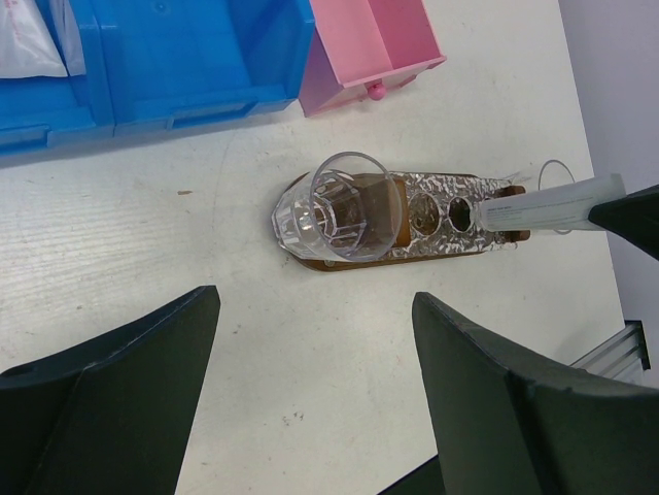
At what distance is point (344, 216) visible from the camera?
14.59 inches

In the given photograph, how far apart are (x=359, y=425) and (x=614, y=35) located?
750 mm

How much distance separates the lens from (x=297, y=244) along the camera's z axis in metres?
0.33

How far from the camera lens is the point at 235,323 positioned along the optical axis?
1.203ft

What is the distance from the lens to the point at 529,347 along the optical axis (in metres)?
0.58

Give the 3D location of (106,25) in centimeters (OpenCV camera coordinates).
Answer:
(-12.7, -13.0, 22.9)

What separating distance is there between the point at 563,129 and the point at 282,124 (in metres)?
0.52

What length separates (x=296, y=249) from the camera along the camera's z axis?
348mm

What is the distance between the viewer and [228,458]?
1.158ft

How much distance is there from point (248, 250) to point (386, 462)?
27.5 cm

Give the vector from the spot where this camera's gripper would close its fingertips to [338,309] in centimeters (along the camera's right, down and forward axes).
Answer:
(1.6, 4.3, 27.3)

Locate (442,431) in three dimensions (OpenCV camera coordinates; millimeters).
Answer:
(32, 49, 111)

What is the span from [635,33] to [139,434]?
875 millimetres

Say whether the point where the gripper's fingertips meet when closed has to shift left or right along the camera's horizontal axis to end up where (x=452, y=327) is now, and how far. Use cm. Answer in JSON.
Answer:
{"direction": "right", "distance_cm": 3.7}

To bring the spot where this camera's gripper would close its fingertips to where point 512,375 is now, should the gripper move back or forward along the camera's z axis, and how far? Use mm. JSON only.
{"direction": "back", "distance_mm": 76}

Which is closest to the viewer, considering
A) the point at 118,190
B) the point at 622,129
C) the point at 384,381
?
the point at 118,190

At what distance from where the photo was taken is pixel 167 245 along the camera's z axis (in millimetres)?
342

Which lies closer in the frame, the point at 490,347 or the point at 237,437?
the point at 490,347

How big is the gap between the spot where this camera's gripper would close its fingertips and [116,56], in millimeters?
207

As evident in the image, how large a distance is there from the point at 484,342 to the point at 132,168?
32.3 centimetres

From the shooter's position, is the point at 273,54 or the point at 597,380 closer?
the point at 597,380

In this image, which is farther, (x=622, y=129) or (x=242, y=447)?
(x=622, y=129)

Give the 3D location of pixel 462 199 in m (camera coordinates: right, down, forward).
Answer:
(0.133, -0.051, 0.396)

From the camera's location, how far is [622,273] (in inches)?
29.06

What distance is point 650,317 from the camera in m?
0.72

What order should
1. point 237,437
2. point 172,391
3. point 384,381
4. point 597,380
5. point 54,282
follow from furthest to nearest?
point 384,381
point 237,437
point 54,282
point 172,391
point 597,380

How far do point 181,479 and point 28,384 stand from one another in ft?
1.07
